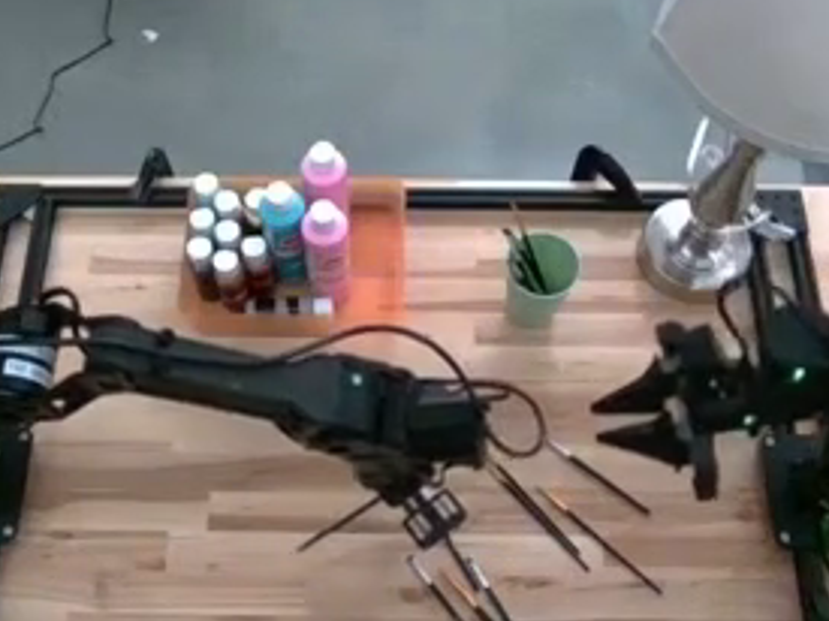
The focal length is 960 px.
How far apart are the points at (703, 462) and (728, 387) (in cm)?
6.9
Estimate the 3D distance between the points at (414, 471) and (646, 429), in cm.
22.0
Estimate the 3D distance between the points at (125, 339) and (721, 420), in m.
0.529
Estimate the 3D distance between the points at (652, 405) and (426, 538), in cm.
25.6
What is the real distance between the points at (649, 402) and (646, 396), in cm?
0.9
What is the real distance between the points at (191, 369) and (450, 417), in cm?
21.6
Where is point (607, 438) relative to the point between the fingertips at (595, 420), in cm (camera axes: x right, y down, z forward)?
0.7, 1.6, -1.9
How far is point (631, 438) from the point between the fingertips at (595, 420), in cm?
4.2
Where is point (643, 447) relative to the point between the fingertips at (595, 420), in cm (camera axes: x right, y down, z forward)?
3.9, 2.3, -2.6
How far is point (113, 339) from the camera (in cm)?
69.5
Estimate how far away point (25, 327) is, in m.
0.722
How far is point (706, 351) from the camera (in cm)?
83.1
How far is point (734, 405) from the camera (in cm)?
86.4
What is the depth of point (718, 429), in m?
0.878
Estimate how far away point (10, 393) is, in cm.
70.7
